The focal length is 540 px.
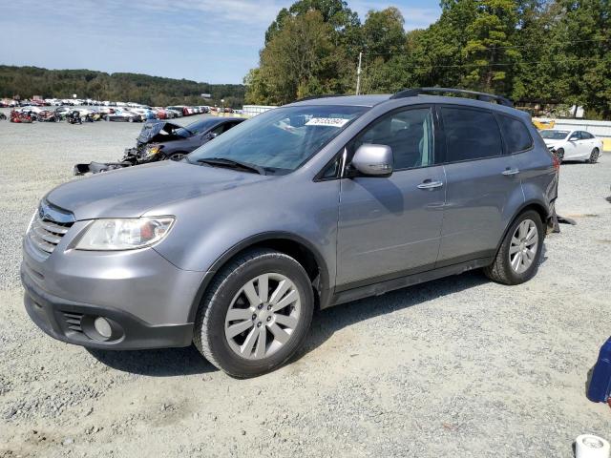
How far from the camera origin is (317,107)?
14.5 feet

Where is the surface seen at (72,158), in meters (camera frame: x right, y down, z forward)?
(-7.21, -2.17, 16.55)

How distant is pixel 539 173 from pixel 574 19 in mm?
56748

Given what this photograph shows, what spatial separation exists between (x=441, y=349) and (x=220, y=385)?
1.62m

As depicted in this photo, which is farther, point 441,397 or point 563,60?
point 563,60

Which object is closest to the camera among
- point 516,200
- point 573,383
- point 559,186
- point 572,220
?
point 573,383

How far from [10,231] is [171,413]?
5.02 metres

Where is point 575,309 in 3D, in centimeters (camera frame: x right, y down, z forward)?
(240, 72, 476)

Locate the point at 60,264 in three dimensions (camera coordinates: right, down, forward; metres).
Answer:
(-1.36, 0.20, 2.97)

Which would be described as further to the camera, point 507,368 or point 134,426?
point 507,368

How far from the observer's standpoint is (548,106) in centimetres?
5953

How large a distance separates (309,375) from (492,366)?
125 cm

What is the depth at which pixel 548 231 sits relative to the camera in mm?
5629

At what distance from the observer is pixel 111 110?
2522 inches

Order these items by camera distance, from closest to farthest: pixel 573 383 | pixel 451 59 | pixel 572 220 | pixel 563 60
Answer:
1. pixel 573 383
2. pixel 572 220
3. pixel 563 60
4. pixel 451 59

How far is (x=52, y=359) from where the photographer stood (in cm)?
353

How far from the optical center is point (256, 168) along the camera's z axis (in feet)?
12.0

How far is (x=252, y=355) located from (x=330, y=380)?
0.52 meters

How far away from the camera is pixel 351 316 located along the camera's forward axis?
4.44m

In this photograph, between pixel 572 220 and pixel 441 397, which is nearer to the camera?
pixel 441 397

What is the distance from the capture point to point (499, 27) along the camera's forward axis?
59.8 metres

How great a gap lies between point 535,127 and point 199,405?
440cm

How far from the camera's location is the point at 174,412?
9.82ft
